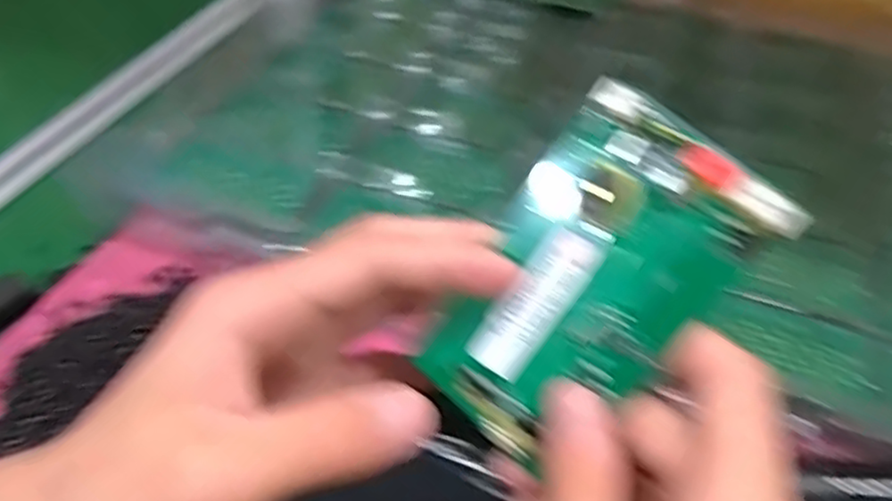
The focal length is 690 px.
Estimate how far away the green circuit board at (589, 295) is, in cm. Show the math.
Endpoints: (712, 141), (490, 441)
Real span ≈ 10.8 cm
Apparent span = √((712 − 490)² + (441 − 141)²) = 373 px
Distance from the camera = focal length × real span ÷ apparent span = 690 × 10.8 ÷ 373 = 20.0 cm
